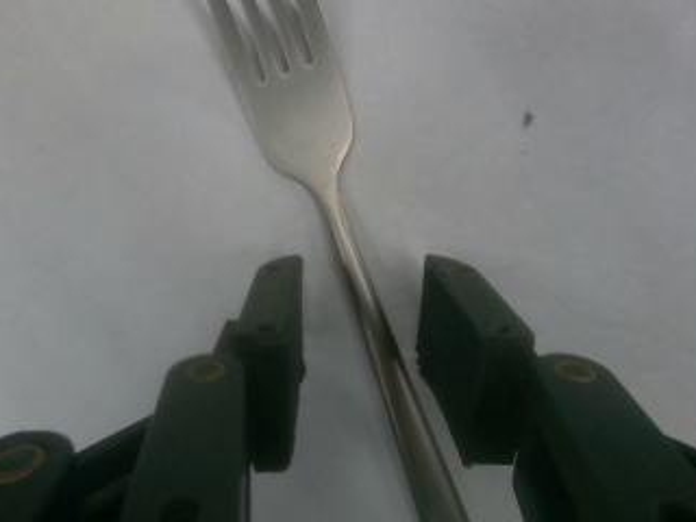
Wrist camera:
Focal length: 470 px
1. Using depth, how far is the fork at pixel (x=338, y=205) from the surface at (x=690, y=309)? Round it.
distance from the fork at pixel (x=338, y=205) to the surface at (x=690, y=309) is roughly 9 centimetres
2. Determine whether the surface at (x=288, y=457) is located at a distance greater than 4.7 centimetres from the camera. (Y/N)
Y
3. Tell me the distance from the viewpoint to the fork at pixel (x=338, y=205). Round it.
The fork at pixel (x=338, y=205) sits 11 centimetres from the camera.
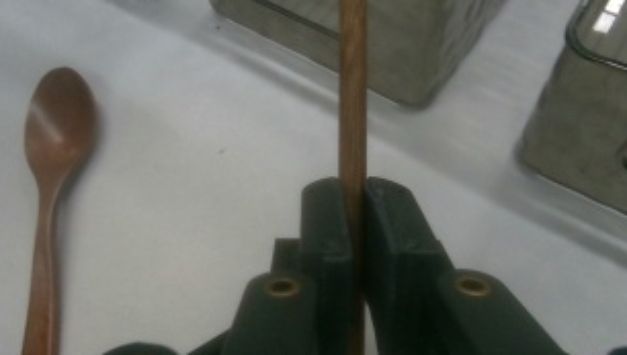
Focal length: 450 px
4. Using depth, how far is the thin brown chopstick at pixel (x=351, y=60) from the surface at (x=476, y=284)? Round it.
distance from the thin brown chopstick at pixel (x=351, y=60) to the surface at (x=476, y=284) is roughly 5 centimetres
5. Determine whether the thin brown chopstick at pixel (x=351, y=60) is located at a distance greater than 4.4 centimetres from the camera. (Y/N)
Y
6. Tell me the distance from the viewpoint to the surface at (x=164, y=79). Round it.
The surface at (x=164, y=79) sits 26 centimetres from the camera.
